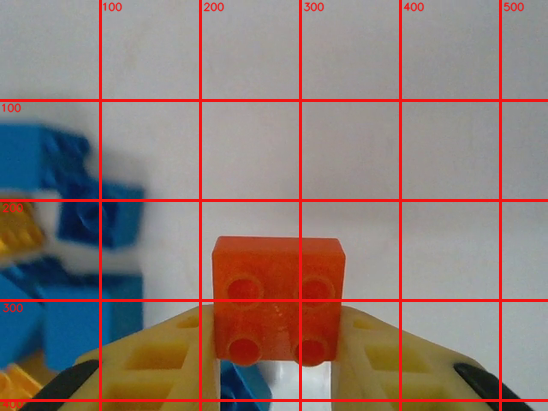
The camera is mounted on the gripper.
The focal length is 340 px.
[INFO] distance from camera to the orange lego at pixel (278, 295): 8.1 cm
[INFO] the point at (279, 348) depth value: 8.5 cm
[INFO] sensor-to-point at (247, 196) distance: 17.1 cm
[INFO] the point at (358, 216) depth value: 16.5 cm
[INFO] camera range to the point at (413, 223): 16.2 cm
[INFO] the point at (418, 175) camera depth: 16.1 cm
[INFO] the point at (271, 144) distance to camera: 16.9 cm
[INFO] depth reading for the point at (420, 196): 16.2 cm
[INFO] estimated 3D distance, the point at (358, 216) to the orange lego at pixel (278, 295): 9.5 cm
